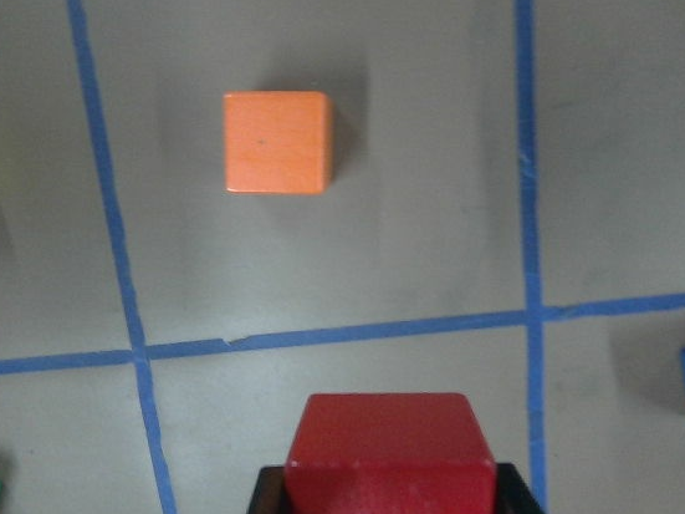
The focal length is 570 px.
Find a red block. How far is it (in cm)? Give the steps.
Location: (392, 471)
Opposite edges: (286, 489), (494, 489)
Span in pixels = 494 - 286 = 208 px
Physical span ≈ 4.8 cm
Depth = focal length × physical span / span in pixels = 570 × 4.8 / 208 = 13.2 cm
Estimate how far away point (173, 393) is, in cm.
37.1
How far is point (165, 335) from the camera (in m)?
0.361
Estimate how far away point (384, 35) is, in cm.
31.3
